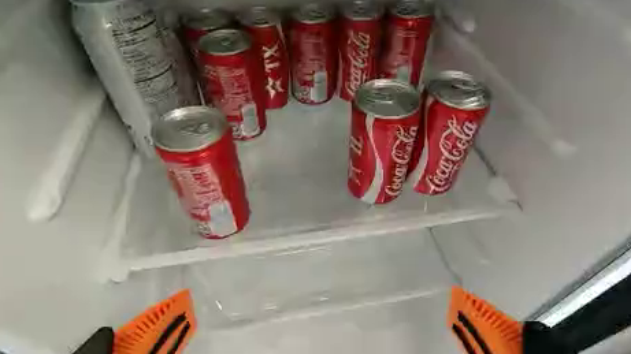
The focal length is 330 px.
Q1. Direction check: does moving the red soda can near (x=195, y=146) to the red drink can near (x=311, y=28) mean going left or right in the image?
A1. Right

Q2. When the red drink can near (x=311, y=28) is the comparison point, does the red soda can near (x=195, y=146) sit closer to the camera or farther from it?
A2. Closer

Q3. Is the red soda can near (x=195, y=146) under 28 mm across? True or false?
A3. False

